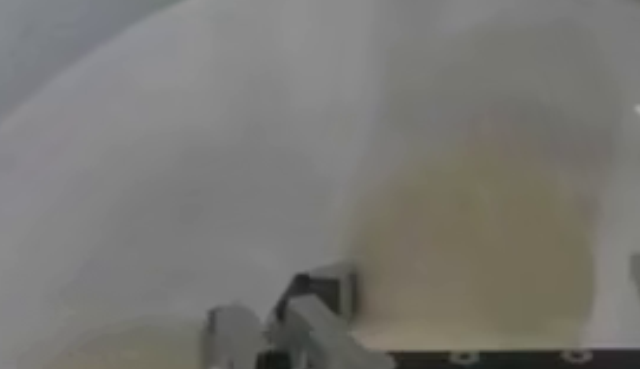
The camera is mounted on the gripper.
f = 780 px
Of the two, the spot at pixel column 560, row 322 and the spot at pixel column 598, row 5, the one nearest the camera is the spot at pixel column 598, row 5.
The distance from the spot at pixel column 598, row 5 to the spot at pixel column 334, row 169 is 9.0 centimeters.
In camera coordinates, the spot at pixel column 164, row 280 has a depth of 23.7 centimeters.
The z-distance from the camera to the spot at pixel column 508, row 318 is 24.0 centimeters.
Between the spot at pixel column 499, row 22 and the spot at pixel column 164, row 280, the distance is 12.0 centimeters.
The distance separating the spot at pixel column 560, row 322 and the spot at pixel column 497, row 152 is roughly 5.8 centimeters.
